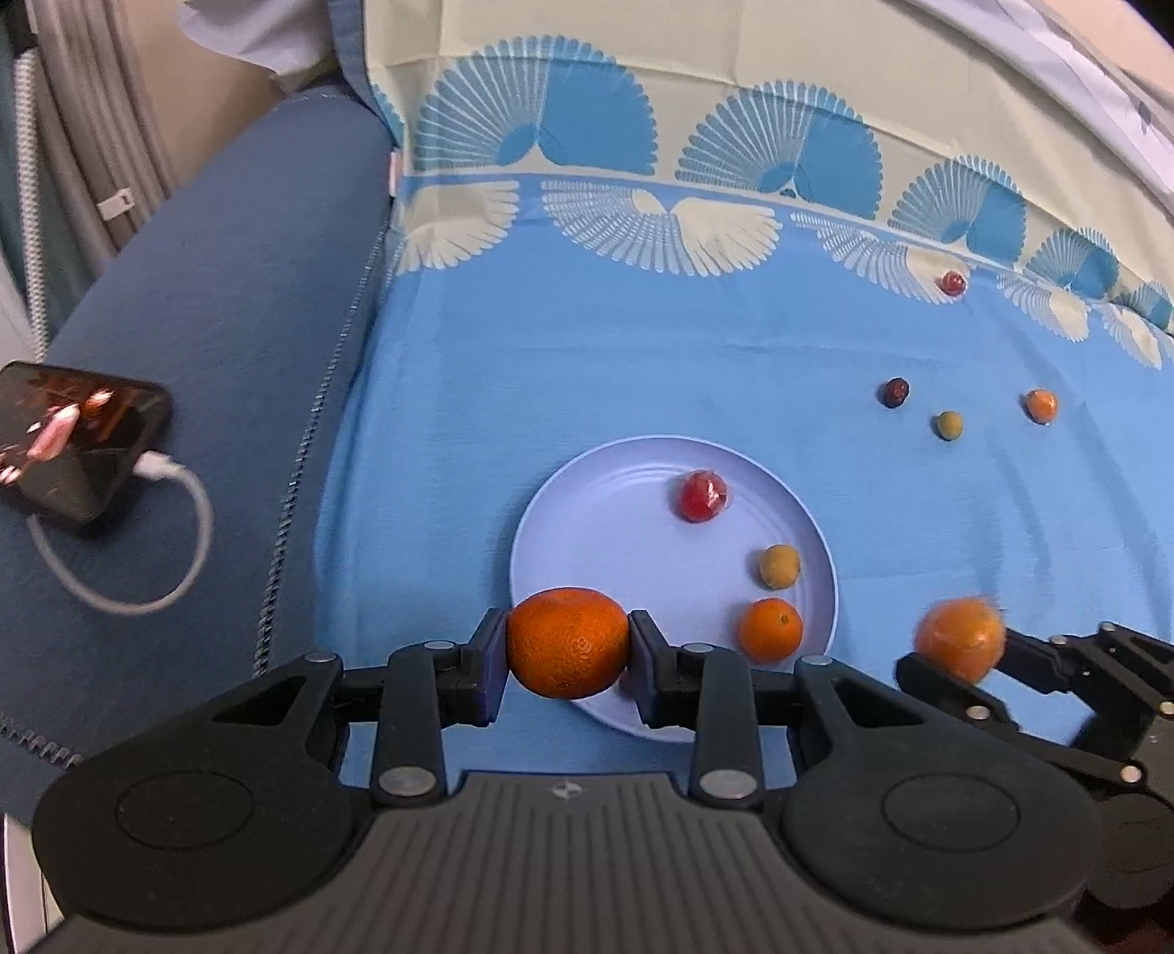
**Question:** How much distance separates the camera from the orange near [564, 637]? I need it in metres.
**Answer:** Its depth is about 0.127 metres.

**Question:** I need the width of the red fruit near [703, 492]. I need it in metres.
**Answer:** roughly 0.031 metres

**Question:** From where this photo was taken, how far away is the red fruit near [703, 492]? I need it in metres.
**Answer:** It's roughly 0.339 metres from the lens.

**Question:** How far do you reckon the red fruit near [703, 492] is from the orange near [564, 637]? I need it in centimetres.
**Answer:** approx 23.1 centimetres

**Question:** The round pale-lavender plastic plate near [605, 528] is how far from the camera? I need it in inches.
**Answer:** Around 13.4 inches.

